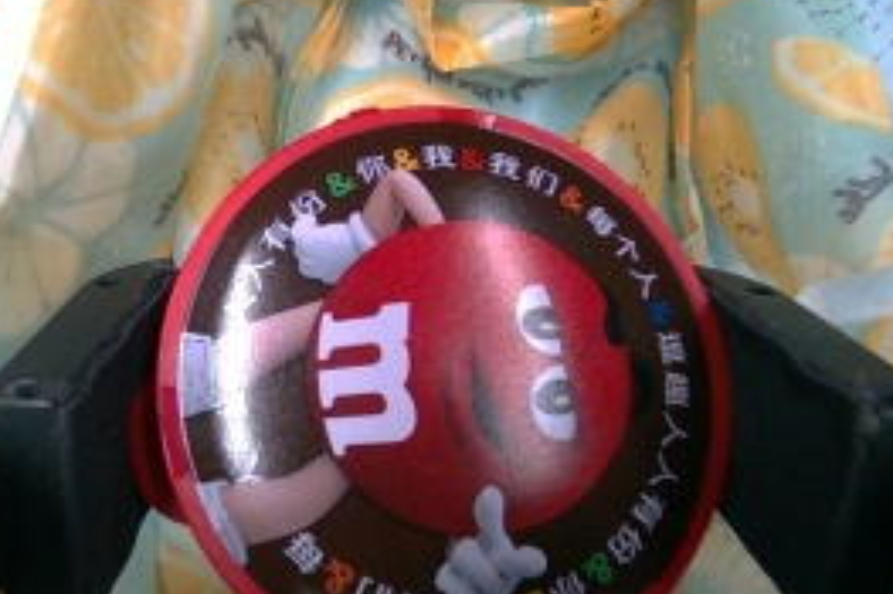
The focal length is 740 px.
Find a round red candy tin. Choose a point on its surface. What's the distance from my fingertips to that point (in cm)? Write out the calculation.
Where the fingertips would meet: at (407, 293), depth ≈ 11.2 cm
Round red candy tin: at (443, 392), depth ≈ 7.8 cm
Forward = object depth − fingertip depth = 7.8 − 11.2 = -3.4 cm
Right of the fingertips ≈ 0.1 cm
Down from the fingertips ≈ 0.8 cm
Straight-line distance = √(forward² + right² + down²) = √((-3.4)² + 0.1² + 0.8²) = 3.5 cm
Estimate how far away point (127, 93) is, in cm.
13.2
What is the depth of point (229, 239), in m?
0.079
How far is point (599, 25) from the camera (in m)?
0.178
